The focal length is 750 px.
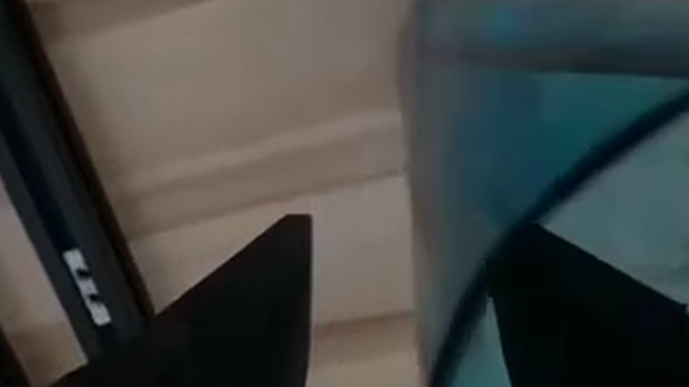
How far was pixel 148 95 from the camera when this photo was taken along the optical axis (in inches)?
9.02

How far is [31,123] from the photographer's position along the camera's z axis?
0.215m

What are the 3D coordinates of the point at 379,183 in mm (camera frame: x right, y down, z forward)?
(11, -4, 245)

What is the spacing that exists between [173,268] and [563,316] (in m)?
0.192

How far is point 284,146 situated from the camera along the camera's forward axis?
23.8cm

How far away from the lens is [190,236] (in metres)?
0.251

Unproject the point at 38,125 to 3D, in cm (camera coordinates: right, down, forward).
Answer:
(-8.9, -2.0, 21.5)

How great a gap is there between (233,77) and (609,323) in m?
0.172

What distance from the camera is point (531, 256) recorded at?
0.093 m

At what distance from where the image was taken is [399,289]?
0.263 metres

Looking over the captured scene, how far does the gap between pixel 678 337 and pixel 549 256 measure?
0.022m

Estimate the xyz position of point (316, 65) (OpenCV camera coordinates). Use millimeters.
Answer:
(-8, -39, 227)

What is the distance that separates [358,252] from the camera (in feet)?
0.840

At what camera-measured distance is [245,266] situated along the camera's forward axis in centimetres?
8.8

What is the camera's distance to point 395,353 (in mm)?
275

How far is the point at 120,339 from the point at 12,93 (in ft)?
0.285

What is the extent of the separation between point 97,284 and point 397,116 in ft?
0.356
